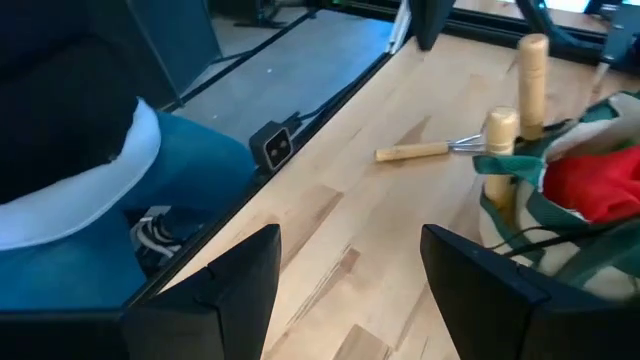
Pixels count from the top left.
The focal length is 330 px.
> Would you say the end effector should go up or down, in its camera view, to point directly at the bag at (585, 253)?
down
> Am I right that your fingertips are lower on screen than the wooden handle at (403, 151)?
yes
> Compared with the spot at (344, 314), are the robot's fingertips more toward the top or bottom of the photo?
top
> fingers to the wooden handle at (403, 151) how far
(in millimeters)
320 mm
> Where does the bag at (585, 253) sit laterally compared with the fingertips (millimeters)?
132 mm to the right
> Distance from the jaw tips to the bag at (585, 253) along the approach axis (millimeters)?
56 mm
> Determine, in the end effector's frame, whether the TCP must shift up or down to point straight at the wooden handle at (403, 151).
down
